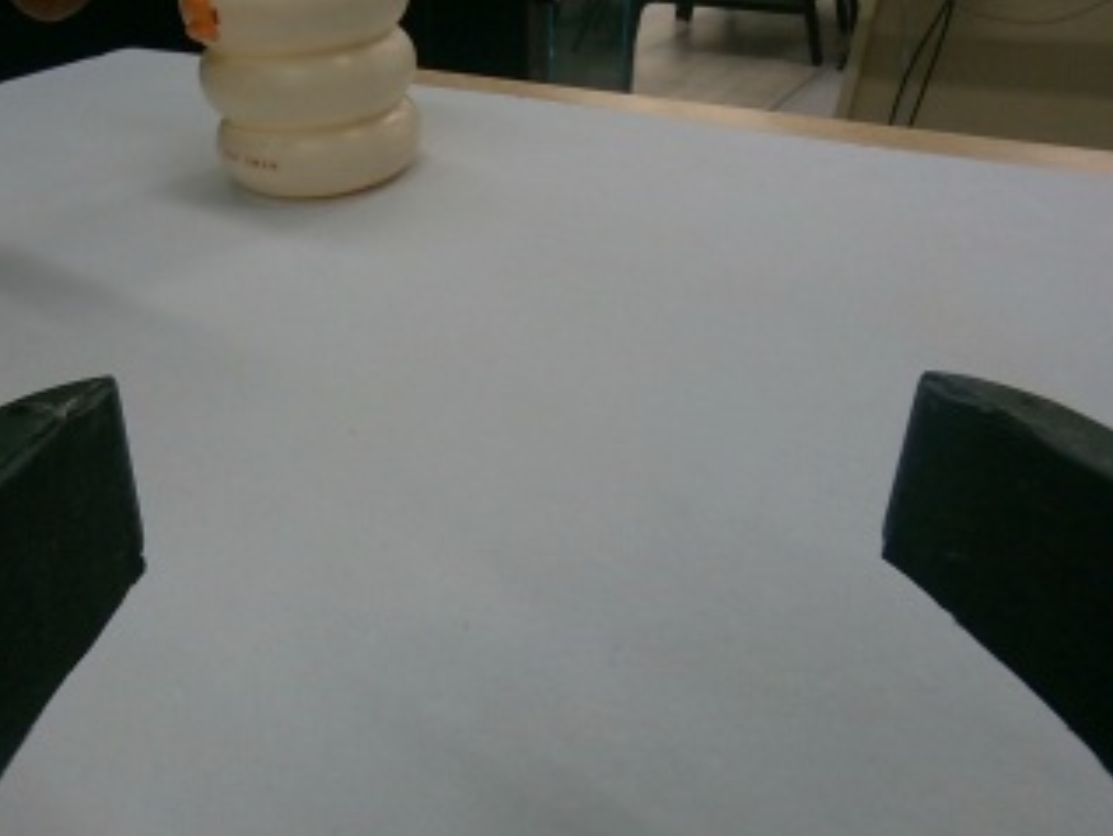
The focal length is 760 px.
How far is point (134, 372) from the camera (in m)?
0.259
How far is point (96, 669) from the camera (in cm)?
16.6
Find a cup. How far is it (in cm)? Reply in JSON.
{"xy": [313, 92], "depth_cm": 33.2}
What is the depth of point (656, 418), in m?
0.222
